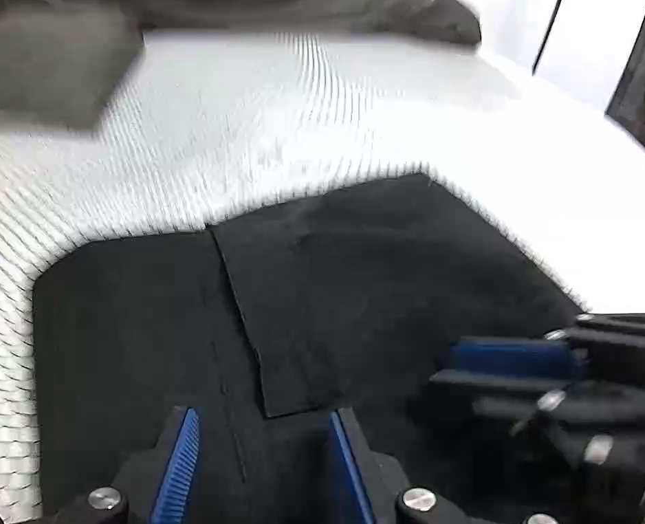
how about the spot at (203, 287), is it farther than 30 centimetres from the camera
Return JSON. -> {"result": false}
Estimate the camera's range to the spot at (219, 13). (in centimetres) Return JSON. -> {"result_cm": 66}
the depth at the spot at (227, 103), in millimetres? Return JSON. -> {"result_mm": 412}
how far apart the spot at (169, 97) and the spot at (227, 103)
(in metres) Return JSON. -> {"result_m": 0.06}
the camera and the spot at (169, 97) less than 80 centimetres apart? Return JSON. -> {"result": true}
